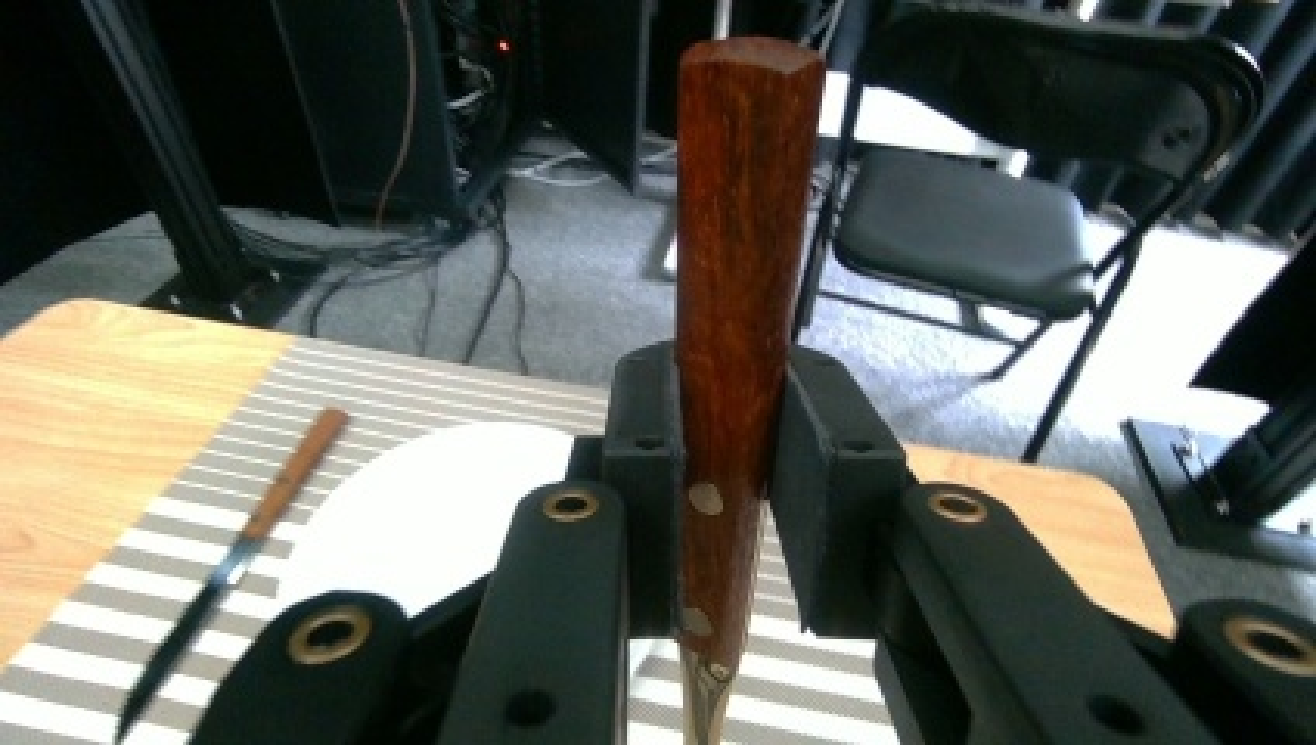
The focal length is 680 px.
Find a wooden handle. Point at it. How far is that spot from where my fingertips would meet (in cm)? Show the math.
Where the fingertips would meet: pixel (709, 423), depth ≈ 11.2 cm
Wooden handle: pixel (752, 79), depth ≈ 6.9 cm
Ahead = object depth − fingertip depth = 6.9 − 11.2 = -4.3 cm
Right of the fingertips ≈ 0.1 cm
Down from the fingertips ≈ -3.8 cm
Total distance = √(ahead² + right² + down²) = √((-4.3)² + 0.1² + (-3.8)²) = 5.7 cm
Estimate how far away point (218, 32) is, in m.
1.178
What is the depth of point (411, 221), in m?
1.689
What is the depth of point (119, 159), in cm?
130.4
